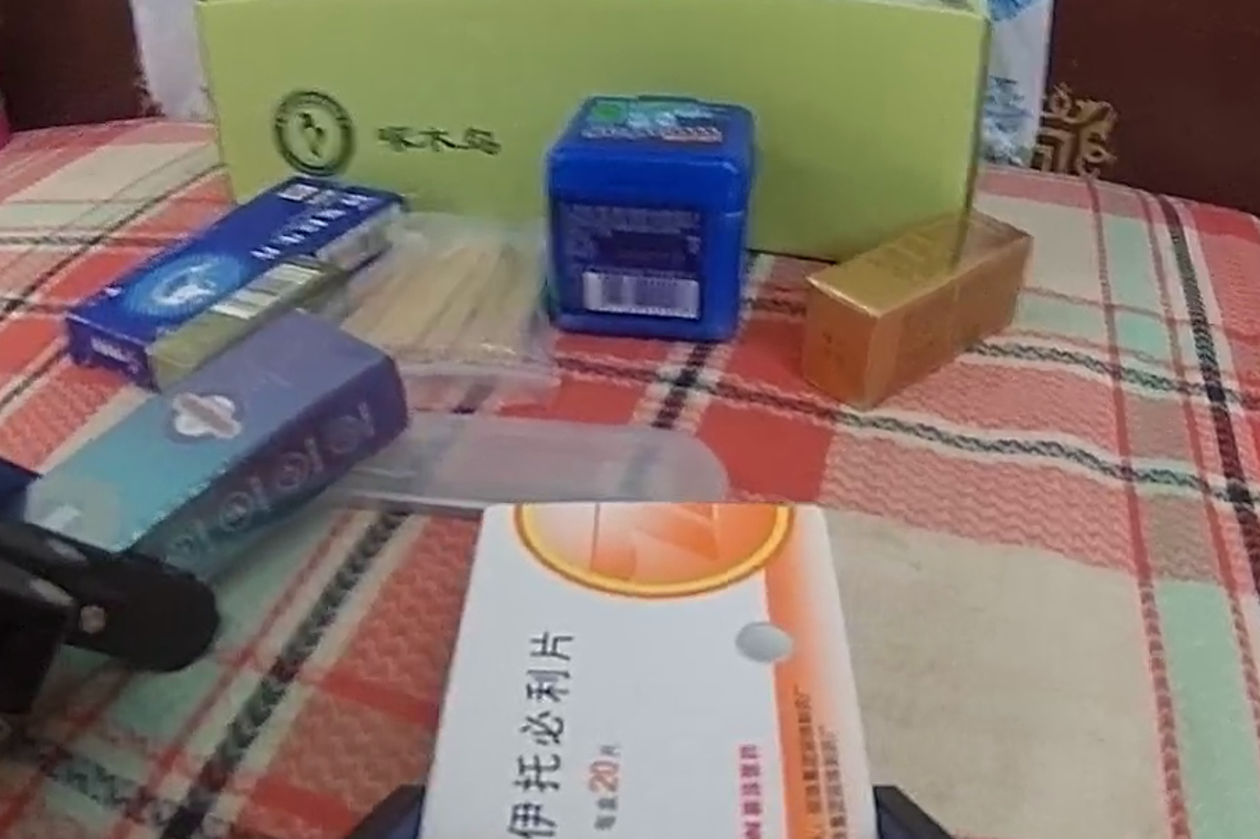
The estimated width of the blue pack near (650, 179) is 0.052 m.
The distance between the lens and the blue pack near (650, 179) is 0.256 m.
